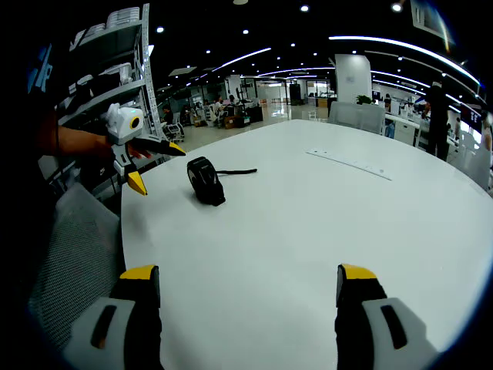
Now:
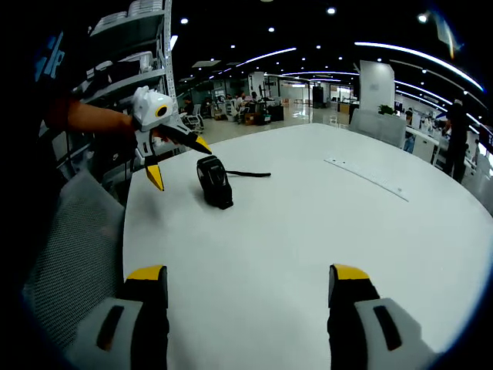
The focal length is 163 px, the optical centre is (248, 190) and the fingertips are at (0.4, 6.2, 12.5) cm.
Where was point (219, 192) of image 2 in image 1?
[211, 190]
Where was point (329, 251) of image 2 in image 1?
[324, 244]
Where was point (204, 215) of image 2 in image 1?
[198, 214]
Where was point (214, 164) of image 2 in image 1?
[204, 164]
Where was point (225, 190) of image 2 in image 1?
[216, 188]
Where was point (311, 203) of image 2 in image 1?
[300, 191]
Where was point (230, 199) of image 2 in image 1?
[222, 195]
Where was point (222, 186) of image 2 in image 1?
[213, 184]
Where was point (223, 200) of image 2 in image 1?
[216, 197]
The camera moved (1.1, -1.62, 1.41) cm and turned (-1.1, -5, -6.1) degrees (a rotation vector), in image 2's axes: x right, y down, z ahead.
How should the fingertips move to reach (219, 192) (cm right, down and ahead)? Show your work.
Same point in image 1: (211, 190)
Lens distortion: small
Corrected for the turn = (211, 190) rotated by (1.1, 5, 6.1) degrees = (226, 184)
Parallax in y = 184 − 192 = -8 px, too small to triangulate
Depth by eye ≈ 31.2 cm
Right of the camera ≈ -5.8 cm
Down from the camera ≈ 0.4 cm
From the fingertips = (right, down, depth) − fingertips = (-5.8, 0.4, 31.2) − (0.4, 6.2, 12.5) = (-6.2, -5.8, 18.7) cm
Would the fingertips close on that exact spot? no
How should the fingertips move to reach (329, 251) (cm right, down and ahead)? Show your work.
Same point in image 1: (324, 244)
Lens distortion: too large to triangulate
Depth by eye ≈ 21.0 cm
Right of the camera ≈ 12.0 cm
Down from the camera ≈ 9.1 cm
From the fingertips = (right, down, depth) − fingertips = (12.0, 9.1, 21.0) − (0.4, 6.2, 12.5) = (11.6, 2.9, 8.5) cm
Would the fingertips close on that exact spot? no
